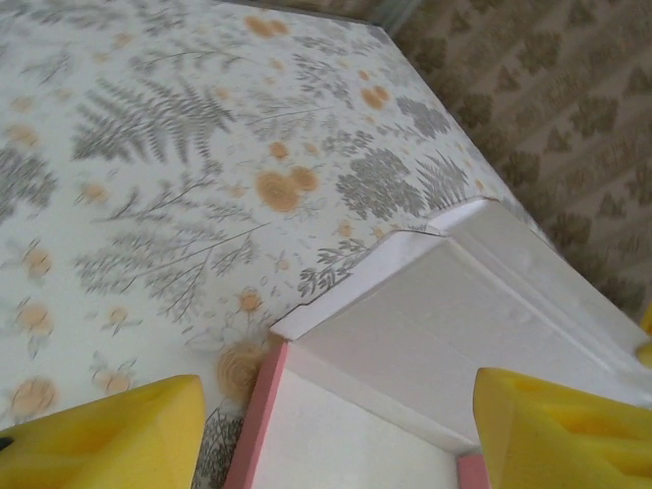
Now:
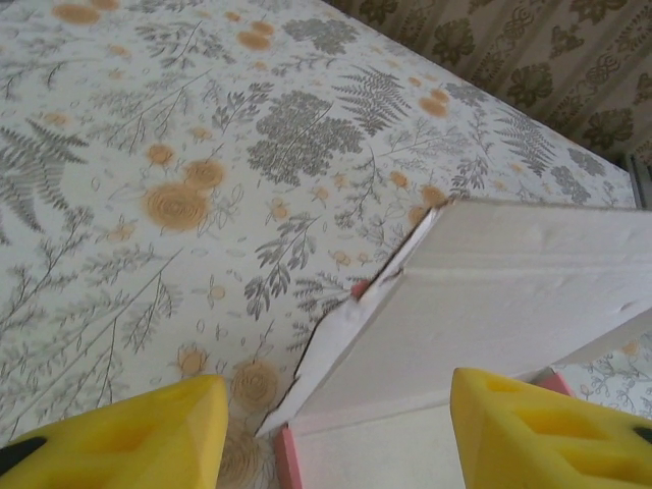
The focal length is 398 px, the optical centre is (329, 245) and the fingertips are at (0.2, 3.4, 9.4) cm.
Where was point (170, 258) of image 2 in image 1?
[261, 225]
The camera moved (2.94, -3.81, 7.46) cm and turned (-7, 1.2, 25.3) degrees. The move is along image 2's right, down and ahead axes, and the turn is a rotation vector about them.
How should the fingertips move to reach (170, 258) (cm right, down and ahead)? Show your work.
Match in image 1: (261, 225)
Lens distortion: small
Corrected for the turn = (261, 225) rotated by (7, -1.2, -25.3) degrees = (239, 211)
Shift in x = 239 - 170 = 69 px
Pixels from centre = 239 - 329 = -90 px
Depth = (focal length * move right - pixels from centre * move ahead) / shift = (398 * 2.94 - (-90) * 7.46) / 69 = (1170.12 - (-671.4)) / 69 = 1841.52 / 69 = 26.7 cm
Right of the camera = (x - centre x) * depth / focal length = (170 - 329) * 26.7 / 398 = -10.7 cm
Down from the camera = (y - centre y) * depth / focal length = (258 - 245) * 26.7 / 398 = 0.9 cm
From the fingertips = (right, down, depth) - fingertips = (-10.7, 0.9, 26.7) - (0.2, 3.4, 9.4) = (-10.9, -2.5, 17.3) cm
Between the fingers? no
